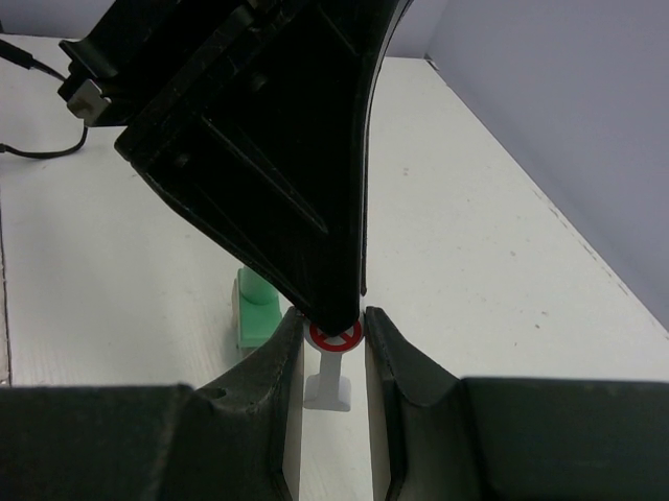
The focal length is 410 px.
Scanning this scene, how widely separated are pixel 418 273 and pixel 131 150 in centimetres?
39.9

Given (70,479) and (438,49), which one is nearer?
(70,479)

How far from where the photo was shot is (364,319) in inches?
5.27

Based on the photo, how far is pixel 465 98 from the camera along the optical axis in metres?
0.802

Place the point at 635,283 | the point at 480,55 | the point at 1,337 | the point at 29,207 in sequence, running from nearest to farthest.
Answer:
the point at 1,337
the point at 29,207
the point at 635,283
the point at 480,55

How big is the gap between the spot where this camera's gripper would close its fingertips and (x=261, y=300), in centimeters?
16.3

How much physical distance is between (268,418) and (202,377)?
292 millimetres

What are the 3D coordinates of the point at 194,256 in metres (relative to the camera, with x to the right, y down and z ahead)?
(-0.142, -0.001, 0.395)

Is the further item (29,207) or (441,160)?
(441,160)

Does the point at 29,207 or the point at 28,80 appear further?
the point at 28,80

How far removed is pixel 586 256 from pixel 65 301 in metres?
0.646

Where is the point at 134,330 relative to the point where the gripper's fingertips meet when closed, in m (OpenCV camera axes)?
(-0.169, 0.042, 0.184)

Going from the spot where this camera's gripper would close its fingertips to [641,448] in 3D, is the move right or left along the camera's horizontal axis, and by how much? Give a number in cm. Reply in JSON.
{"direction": "right", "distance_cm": 2.4}

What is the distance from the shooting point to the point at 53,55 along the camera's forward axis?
1.682 ft

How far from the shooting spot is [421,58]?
0.880 m

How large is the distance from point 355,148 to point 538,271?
50.4cm

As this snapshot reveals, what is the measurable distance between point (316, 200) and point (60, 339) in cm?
29.4

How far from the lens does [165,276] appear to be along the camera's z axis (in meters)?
0.373

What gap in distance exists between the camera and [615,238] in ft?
2.014

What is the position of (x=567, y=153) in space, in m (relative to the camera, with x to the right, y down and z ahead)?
(0.360, -0.166, 0.654)

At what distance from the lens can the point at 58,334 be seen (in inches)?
12.34

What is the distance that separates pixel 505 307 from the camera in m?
0.485

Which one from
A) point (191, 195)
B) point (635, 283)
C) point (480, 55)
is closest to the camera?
point (191, 195)

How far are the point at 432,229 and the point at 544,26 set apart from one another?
15.99 inches

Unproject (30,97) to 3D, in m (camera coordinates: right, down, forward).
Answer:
(-0.350, -0.179, 0.456)

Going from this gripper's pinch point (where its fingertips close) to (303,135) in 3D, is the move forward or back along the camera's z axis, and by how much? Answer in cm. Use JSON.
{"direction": "back", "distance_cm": 3.6}

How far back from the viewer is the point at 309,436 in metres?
0.326
